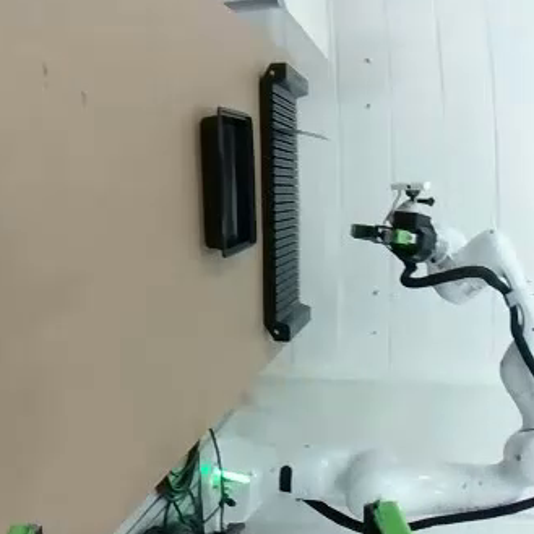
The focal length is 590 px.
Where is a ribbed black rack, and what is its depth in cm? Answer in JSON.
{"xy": [283, 85], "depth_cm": 92.9}
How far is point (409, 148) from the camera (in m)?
1.972
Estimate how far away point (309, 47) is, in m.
1.995
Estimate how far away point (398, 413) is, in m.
2.182
